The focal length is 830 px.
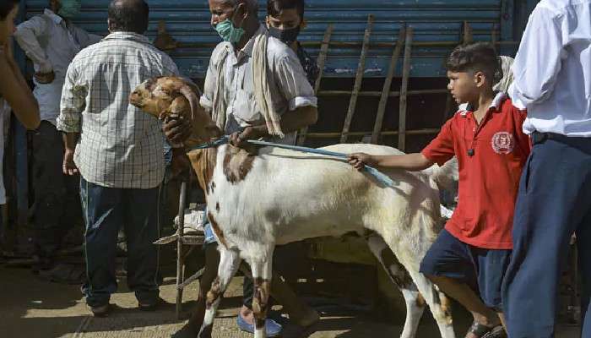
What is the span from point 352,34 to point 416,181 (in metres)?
3.00

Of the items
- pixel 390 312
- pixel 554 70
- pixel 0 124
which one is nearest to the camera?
pixel 554 70

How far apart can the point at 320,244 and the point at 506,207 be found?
2.04m

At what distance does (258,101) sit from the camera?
4.66 meters

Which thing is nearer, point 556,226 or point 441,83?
point 556,226

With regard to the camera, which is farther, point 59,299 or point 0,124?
point 59,299

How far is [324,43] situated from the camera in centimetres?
719

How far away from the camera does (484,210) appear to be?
4.04 metres

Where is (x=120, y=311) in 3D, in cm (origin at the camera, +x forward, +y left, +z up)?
(589, 125, -101)

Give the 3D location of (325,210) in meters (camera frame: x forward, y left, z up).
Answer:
(4.55, -0.16, -0.23)

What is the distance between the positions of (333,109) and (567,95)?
412 cm

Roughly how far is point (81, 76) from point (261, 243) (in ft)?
6.02

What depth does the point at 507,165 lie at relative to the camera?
3971mm

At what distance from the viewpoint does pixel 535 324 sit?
3.74 m

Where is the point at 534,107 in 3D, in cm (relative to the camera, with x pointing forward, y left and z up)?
(367, -106, 27)

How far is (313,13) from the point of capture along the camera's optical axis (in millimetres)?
7266

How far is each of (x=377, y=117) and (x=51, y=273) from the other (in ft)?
9.99

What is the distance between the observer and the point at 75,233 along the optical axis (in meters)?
7.28

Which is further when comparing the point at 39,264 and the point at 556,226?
the point at 39,264

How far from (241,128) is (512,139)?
5.25ft

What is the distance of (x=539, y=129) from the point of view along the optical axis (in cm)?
365

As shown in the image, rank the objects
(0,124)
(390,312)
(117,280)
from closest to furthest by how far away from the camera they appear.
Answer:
(0,124) < (390,312) < (117,280)

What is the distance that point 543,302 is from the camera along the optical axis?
371 cm
